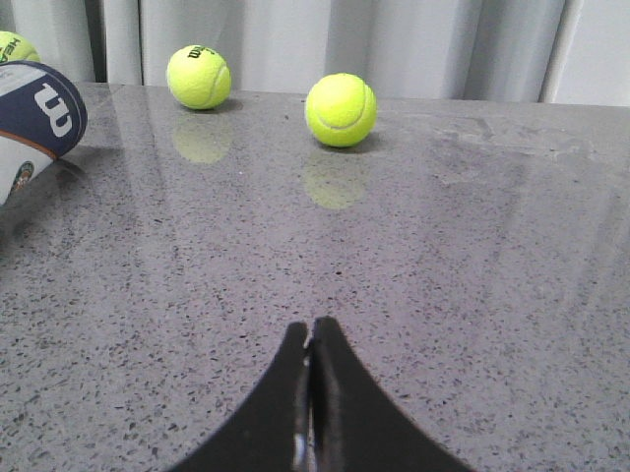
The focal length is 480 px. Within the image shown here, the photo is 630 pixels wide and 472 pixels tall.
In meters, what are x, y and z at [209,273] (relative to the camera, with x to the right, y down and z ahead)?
(-0.056, 0.027, 0.267)

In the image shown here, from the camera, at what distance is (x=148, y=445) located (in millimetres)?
173

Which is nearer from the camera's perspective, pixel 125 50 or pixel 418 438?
pixel 418 438

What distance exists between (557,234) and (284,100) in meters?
0.370

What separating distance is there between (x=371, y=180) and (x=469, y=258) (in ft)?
0.404

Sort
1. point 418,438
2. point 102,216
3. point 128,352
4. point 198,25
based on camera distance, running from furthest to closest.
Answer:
point 198,25 → point 102,216 → point 128,352 → point 418,438

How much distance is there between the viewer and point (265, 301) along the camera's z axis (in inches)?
9.77

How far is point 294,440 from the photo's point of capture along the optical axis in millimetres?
68

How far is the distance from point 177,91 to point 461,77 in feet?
1.228

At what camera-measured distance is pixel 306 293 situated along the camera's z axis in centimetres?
25.7

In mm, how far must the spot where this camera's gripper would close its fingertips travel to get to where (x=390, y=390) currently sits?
98

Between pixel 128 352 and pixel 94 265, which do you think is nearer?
pixel 128 352

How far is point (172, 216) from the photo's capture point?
32.0 centimetres

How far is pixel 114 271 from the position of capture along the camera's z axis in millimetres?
263

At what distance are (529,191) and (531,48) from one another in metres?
0.326

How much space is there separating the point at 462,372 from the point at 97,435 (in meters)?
0.148

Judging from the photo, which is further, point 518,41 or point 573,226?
point 518,41

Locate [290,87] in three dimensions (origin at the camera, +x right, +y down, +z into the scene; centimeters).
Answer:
(-2.8, -18.2, 64.1)

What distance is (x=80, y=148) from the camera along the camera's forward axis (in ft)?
1.360

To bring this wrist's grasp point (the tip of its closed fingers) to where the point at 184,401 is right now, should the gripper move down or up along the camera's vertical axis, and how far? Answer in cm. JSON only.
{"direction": "down", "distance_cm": 3.7}

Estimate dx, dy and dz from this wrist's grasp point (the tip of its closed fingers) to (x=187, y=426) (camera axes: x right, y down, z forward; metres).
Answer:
(-0.049, 0.043, 0.064)

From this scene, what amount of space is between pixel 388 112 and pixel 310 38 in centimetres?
13.9

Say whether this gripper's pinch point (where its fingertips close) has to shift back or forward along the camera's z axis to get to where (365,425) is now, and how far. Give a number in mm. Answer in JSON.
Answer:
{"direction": "back", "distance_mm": 45}

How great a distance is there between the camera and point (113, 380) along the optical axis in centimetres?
19.7

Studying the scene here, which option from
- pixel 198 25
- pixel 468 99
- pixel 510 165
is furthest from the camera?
pixel 468 99

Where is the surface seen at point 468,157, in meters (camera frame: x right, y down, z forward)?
(0.148, -0.063, 0.462)

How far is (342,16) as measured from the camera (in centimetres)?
60.7
